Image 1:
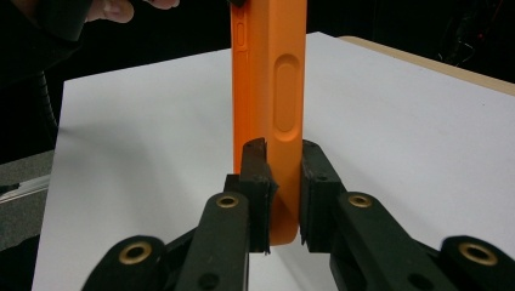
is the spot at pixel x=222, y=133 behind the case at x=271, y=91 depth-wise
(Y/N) Y
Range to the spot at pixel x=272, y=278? Looking through the camera, the spot at pixel x=272, y=278 is about 156 mm away.
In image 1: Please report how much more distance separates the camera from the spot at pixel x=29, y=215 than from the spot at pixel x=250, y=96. Along the optical axis, the spot at pixel x=29, y=215 is offset behind the spot at pixel x=250, y=96 by 974 mm.
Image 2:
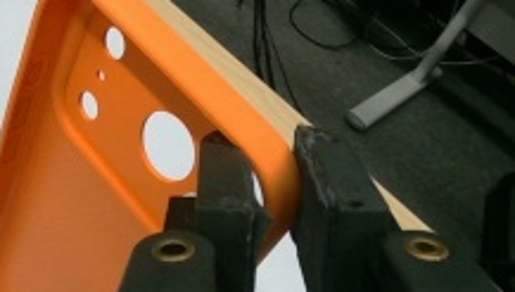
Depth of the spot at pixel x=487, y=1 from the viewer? The depth of the spot at pixel x=487, y=1 is 1520 mm.
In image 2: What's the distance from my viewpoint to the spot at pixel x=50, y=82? The spot at pixel x=50, y=82 lies at roughly 110 mm from the camera.
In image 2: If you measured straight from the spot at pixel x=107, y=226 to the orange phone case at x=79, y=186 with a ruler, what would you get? The 3D distance between the spot at pixel x=107, y=226 and the orange phone case at x=79, y=186 comes to 12 mm.
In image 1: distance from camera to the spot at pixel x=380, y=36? Along the camera's viewing axis, the spot at pixel x=380, y=36 is 1443 mm out.
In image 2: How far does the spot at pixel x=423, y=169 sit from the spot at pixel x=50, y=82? From the spot at pixel x=50, y=82 to the spot at pixel x=423, y=169 it is 1512 mm.
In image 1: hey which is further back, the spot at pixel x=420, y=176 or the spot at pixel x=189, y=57 Measured from the camera, the farther of the spot at pixel x=420, y=176 and the spot at pixel x=189, y=57 is the spot at pixel x=189, y=57.
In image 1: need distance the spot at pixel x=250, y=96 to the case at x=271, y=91 Between the spot at pixel x=250, y=96 and the case at x=271, y=91, the distance is 55 mm.
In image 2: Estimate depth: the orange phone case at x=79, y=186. The depth of the orange phone case at x=79, y=186 is 119 mm.
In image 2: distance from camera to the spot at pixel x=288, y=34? The spot at pixel x=288, y=34 has a depth from the camera of 1732 mm.
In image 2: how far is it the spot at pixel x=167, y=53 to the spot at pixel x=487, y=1 In the real scene, the spot at pixel x=167, y=53 and the spot at pixel x=487, y=1 are separated by 1634 mm, point to point.
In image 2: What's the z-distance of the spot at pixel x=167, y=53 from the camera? Seen from the camera, the spot at pixel x=167, y=53 lies at a depth of 88 mm.
